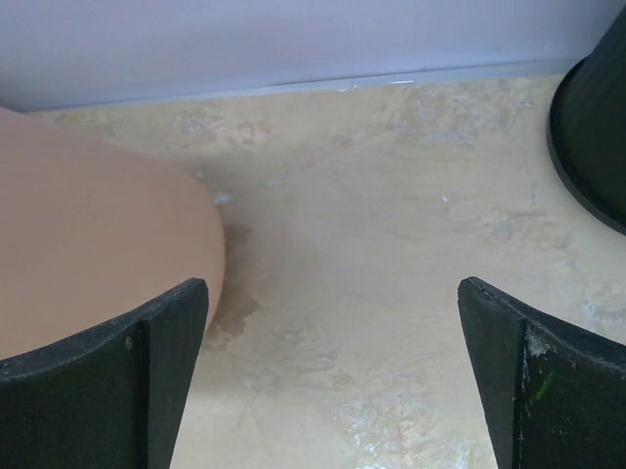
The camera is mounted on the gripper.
Quick one: depth of the surface at (550, 236)?
40.1cm

which is nearer, the surface at (482, 226) or the surface at (92, 407)
the surface at (92, 407)

Give me the range from the camera to the surface at (412, 437).
38.7cm

The surface at (550, 236) and the surface at (92, 407): distance?
42.3cm

camera to the surface at (314, 328) distance pls
44.1cm

How long would a straight line from the surface at (262, 227) to the surface at (412, 437) be?
27.0cm

